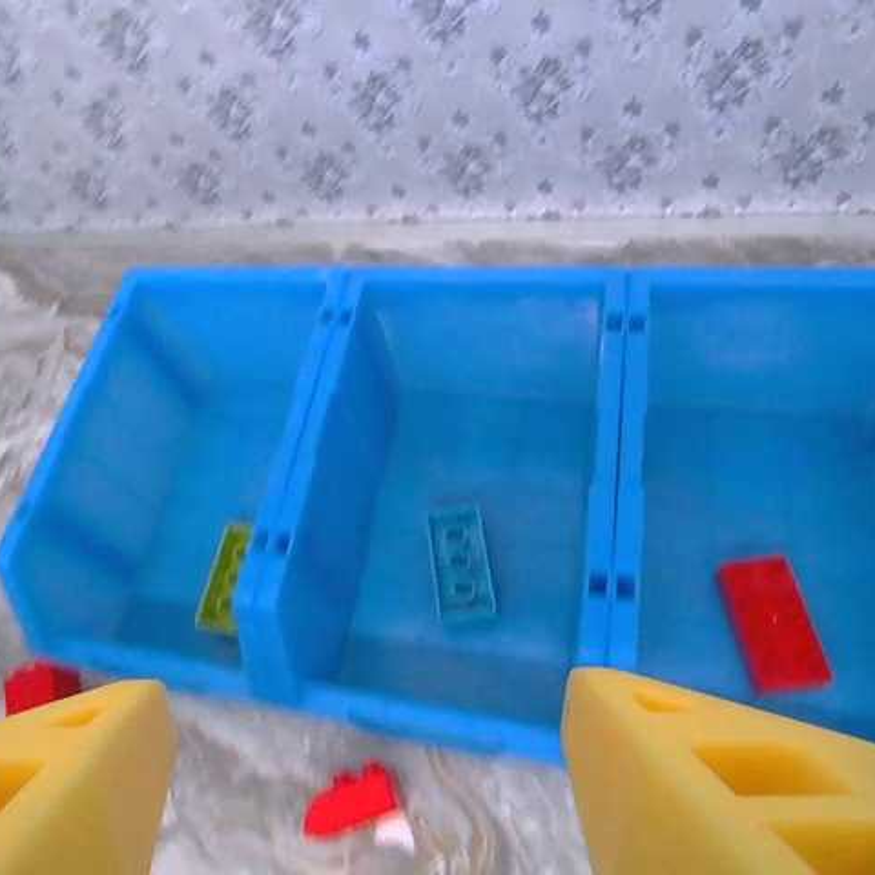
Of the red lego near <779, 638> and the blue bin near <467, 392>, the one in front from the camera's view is the red lego.
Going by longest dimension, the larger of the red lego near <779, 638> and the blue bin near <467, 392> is the blue bin.
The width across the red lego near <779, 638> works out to 35 mm.
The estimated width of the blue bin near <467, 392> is 150 mm.
